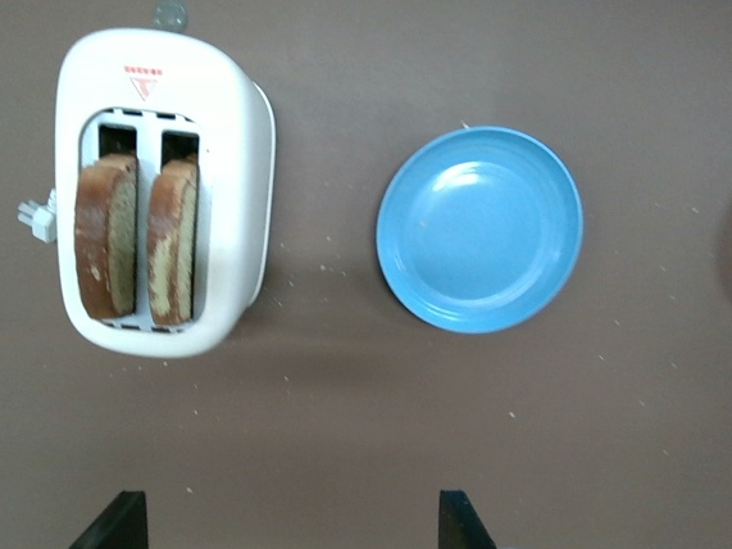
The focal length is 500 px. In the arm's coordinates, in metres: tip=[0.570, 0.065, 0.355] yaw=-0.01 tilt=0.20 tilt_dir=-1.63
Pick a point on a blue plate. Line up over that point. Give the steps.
Blue plate: pixel (480, 230)
Where the gripper would land: (318, 273)
Error right in the image ≈ 0.163 m
Error up in the image ≈ 0.042 m
Image right, in the arm's axes = (cos(yaw), sin(yaw)) = (cos(-0.01), sin(-0.01)) = (1.000, -0.010)
Image up, in the arm's axes = (-sin(yaw), cos(yaw)) = (0.010, 1.000)
Move = error right × image right + error up × image up = 0.163 × (1.000, -0.010) + 0.042 × (0.010, 1.000) = (0.163, 0.040) m
New position = tip + move = (0.570, 0.065) + (0.163, 0.040) = (0.733, 0.105) m
Distance to move = √(0.163² + 0.040²) = 0.168 m
Lined up before the move (within 0.02 m)? 0.168 ≥ 0.02, so no
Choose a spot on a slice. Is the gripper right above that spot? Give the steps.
Slice: pixel (107, 189)
Where the gripper would land: (318, 273)
Error right in the image ≈ -0.117 m
Error up in the image ≈ 0.096 m
Image right, in the arm's axes = (cos(yaw), sin(yaw)) = (cos(-0.01), sin(-0.01)) = (1.000, -0.010)
Image up, in the arm's axes = (-sin(yaw), cos(yaw)) = (0.010, 1.000)
Move = error right × image right + error up × image up = -0.117 × (1.000, -0.010) + 0.096 × (0.010, 1.000) = (-0.116, 0.097) m
New position = tip + move = (0.570, 0.065) + (-0.116, 0.097) = (0.454, 0.162) m
Distance to move = √((-0.116)² + 0.097²) = 0.151 m
Lined up (within 0.02 m)? 0.151 ≥ 0.02, so no
